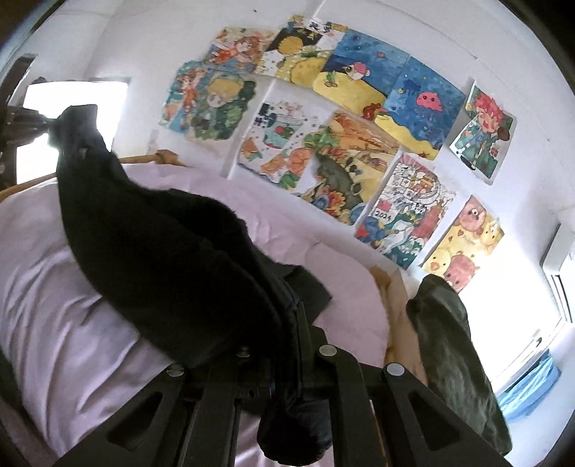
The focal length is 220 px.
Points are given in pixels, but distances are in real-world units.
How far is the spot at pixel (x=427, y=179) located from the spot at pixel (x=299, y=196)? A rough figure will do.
49 cm

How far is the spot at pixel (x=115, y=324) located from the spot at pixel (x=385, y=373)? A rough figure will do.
34 cm

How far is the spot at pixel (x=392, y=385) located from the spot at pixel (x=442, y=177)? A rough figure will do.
83 cm

